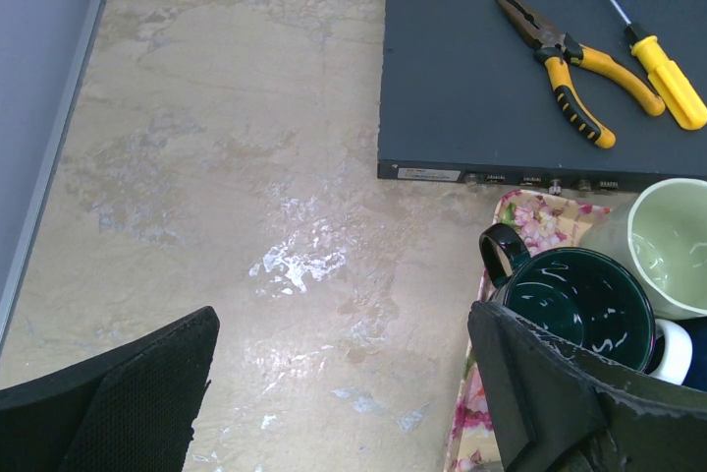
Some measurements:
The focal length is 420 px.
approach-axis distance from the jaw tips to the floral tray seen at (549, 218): 6.7 inches.
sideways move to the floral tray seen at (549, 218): 6.1 inches to the right.
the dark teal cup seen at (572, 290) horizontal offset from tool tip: 5.9 inches to the right.
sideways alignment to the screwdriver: 9.7 inches to the right.
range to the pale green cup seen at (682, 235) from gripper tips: 11.0 inches.
